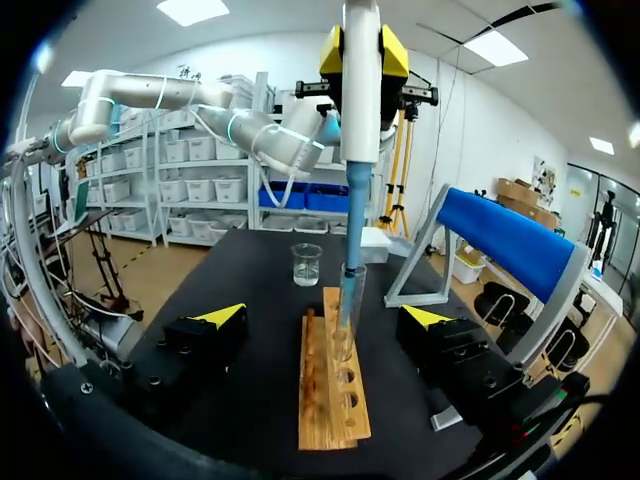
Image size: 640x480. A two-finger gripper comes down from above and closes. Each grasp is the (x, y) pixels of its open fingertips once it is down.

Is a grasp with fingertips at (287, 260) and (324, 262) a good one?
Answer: Yes

